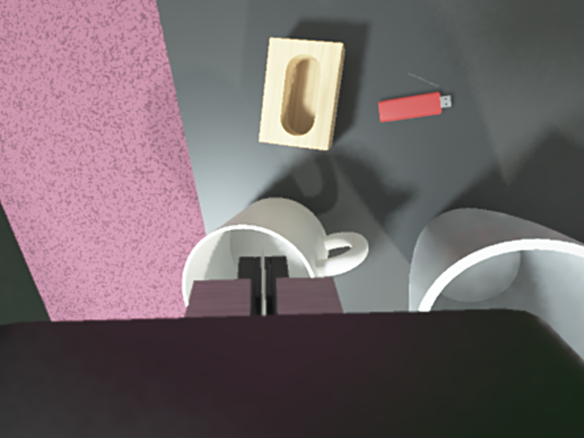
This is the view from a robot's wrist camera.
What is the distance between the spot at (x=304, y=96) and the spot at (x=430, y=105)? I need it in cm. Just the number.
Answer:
9
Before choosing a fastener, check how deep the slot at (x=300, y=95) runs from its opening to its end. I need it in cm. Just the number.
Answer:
3
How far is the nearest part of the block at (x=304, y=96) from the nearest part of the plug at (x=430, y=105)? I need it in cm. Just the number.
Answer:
3
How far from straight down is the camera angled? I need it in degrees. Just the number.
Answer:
18
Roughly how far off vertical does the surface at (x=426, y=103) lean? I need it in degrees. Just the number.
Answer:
88
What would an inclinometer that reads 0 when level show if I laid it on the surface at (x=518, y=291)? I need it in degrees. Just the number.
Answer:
79
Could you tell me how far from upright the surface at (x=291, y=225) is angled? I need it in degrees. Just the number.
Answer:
1
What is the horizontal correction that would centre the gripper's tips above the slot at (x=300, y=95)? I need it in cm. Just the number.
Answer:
7
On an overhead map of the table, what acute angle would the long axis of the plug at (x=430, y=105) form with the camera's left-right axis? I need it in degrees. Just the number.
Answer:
8
